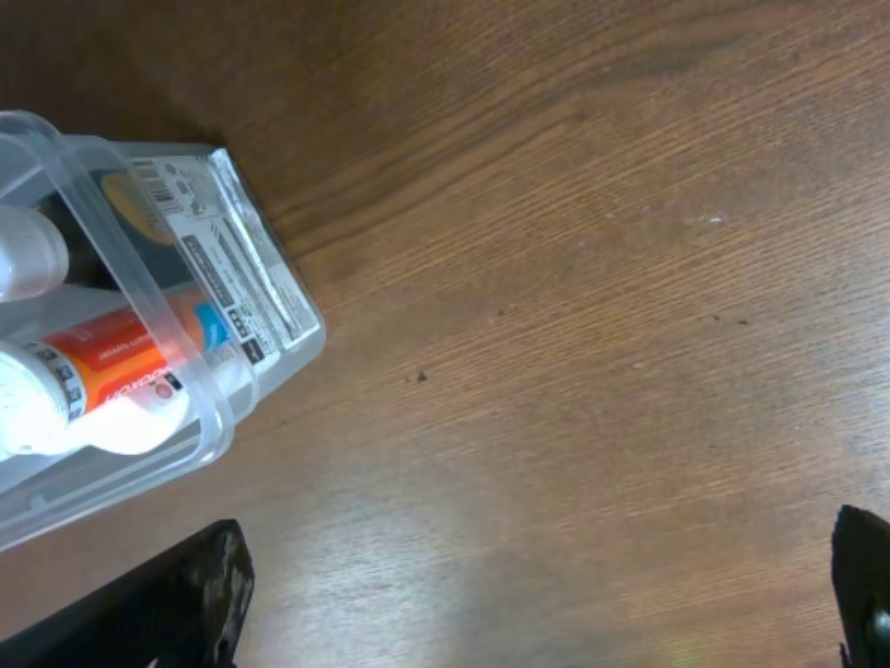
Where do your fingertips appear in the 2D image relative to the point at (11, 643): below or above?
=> above
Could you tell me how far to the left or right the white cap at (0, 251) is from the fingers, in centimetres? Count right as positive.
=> -16.5
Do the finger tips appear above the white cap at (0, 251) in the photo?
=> no
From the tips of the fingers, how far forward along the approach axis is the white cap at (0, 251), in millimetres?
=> 110
